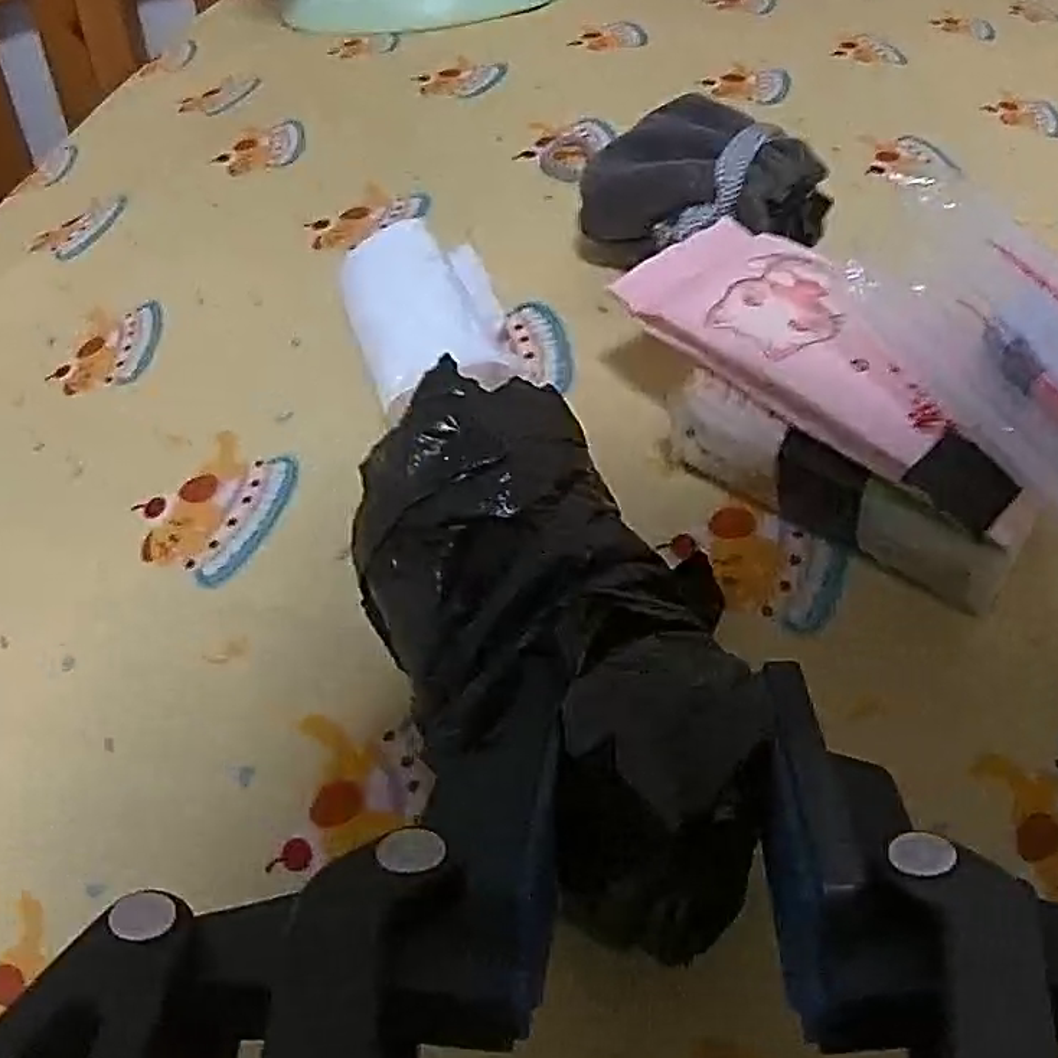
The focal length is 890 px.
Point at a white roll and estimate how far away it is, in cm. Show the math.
Pixel: (415, 309)
Opposite edges: (355, 334), (491, 288)
Size in pixels = √((491 − 355)² + (334 − 288)²) = 144 px
Physical size ≈ 3.4 cm
Depth = focal length × physical size / size in pixels = 890 × 3.4 / 144 = 21.0 cm
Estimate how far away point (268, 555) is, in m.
0.168
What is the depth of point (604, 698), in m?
0.101
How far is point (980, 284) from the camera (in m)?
0.144
